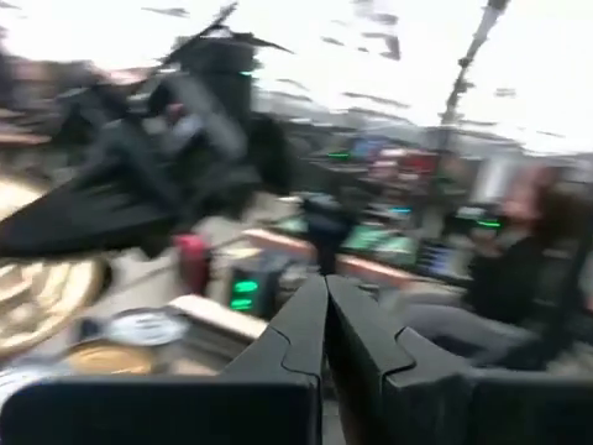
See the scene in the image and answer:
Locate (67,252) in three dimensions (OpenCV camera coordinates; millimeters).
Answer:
(-117, 15, 202)

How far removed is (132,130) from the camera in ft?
0.739

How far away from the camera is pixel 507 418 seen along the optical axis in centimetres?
3.4

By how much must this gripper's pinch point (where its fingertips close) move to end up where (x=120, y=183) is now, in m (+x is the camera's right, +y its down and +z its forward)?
(-0.101, -0.040, 0.099)

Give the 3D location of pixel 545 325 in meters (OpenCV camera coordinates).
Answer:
(0.421, 0.175, 0.674)

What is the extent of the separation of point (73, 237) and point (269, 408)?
0.195m

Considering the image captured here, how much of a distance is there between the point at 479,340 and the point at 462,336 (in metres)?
0.082

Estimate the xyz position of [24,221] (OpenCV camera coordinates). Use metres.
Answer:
(-0.134, 0.000, 0.193)

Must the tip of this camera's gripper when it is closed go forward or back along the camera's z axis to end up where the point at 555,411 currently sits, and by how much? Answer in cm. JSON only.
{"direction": "back", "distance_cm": 7.5}

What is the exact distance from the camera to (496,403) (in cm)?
3.5

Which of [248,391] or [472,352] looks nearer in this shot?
[248,391]

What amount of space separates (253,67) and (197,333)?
76.6 centimetres

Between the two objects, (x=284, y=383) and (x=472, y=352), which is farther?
(x=472, y=352)

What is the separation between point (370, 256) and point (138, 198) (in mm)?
1857

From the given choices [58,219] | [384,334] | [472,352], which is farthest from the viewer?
[472,352]

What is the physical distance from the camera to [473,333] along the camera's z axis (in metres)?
2.003

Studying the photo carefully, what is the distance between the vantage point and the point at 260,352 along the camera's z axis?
64 mm

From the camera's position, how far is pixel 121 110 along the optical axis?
23.6 cm

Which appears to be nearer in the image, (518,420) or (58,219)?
(518,420)

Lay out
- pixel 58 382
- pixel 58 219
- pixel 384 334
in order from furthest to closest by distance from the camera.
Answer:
1. pixel 58 219
2. pixel 384 334
3. pixel 58 382

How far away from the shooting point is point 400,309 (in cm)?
207.5

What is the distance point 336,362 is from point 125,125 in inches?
7.81

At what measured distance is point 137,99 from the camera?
235mm

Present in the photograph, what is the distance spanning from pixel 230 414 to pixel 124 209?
0.622ft

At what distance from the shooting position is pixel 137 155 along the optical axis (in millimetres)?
211

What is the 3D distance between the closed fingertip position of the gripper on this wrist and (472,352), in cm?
217.4

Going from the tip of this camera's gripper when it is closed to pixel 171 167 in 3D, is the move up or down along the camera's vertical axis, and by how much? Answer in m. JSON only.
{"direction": "up", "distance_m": 0.050}
